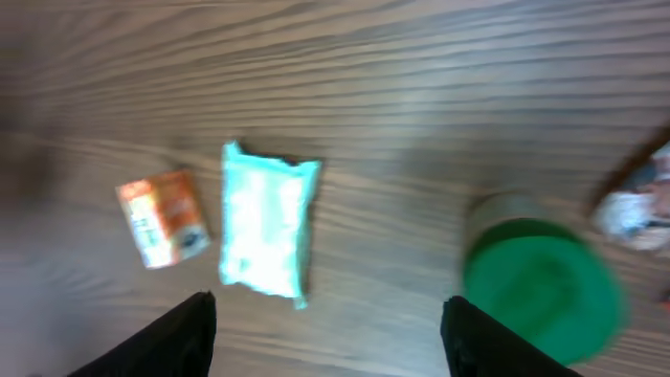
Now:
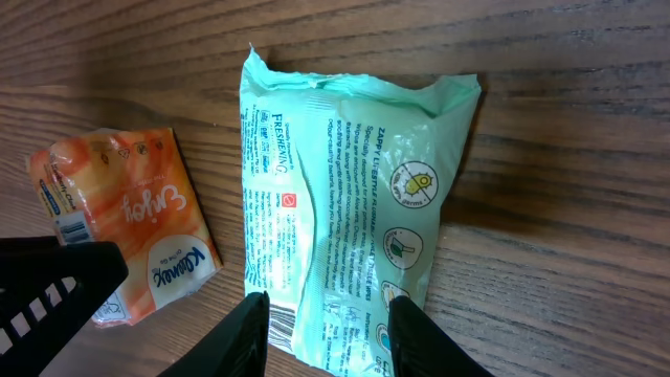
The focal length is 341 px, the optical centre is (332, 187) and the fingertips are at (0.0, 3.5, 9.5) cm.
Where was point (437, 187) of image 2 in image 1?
[303, 202]
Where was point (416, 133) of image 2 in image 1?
[294, 183]
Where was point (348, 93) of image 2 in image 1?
[270, 166]
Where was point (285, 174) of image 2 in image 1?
[245, 198]
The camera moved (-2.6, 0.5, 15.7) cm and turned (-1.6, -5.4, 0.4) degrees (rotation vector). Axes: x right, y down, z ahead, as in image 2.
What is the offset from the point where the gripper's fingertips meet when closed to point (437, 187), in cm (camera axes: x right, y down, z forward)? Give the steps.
Same point in image 1: (303, 202)
Lens distortion: small
Corrected for the turn = (303, 202) rotated by (1.6, 5.4, -0.4) degrees = (335, 193)
Parallax in x = 335 − 437 = -102 px
Pixels from centre = 335 − 332 = 3 px
Depth = (focal length × move right − pixels from centre × move ahead) / parallax = (341 × (-2.6) − 3 × 15.7) / (-102) = (-886.6 − 47.1) / (-102) = -933.7 / (-102) = 9.2 cm
Right of the camera = (x − centre x) × depth / focal length = (437 − 332) × 9.2 / 341 = 2.8 cm
Down from the camera = (y − centre y) × depth / focal length = (187 − 187) × 9.2 / 341 = 0.0 cm
From the fingertips = (right, down, depth) − fingertips = (2.8, 0.0, 9.2) − (0.0, 3.5, 9.5) = (2.8, -3.5, -0.3) cm
Is that point where the fingertips would close? no
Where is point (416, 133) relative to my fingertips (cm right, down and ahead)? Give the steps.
Same point in image 1: (294, 183)
Lens distortion: small
Corrected for the turn = (294, 183) rotated by (1.6, 5.4, -0.4) degrees = (326, 174)
Parallax in x = 326 − 416 = -90 px
Pixels from centre = 326 − 332 = -6 px
Depth = (focal length × move right − pixels from centre × move ahead) / parallax = (341 × (-2.6) − (-6) × 15.7) / (-90) = (-886.6 − (-94.2)) / (-90) = -792.4 / (-90) = 8.8 cm
Right of the camera = (x − centre x) × depth / focal length = (416 − 332) × 8.8 / 341 = 2.2 cm
Down from the camera = (y − centre y) × depth / focal length = (133 − 187) × 8.8 / 341 = -1.4 cm
From the fingertips = (right, down, depth) − fingertips = (2.2, -1.4, 8.8) − (0.0, 3.5, 9.5) = (2.2, -4.9, -0.7) cm
Is that point where the fingertips would close? no
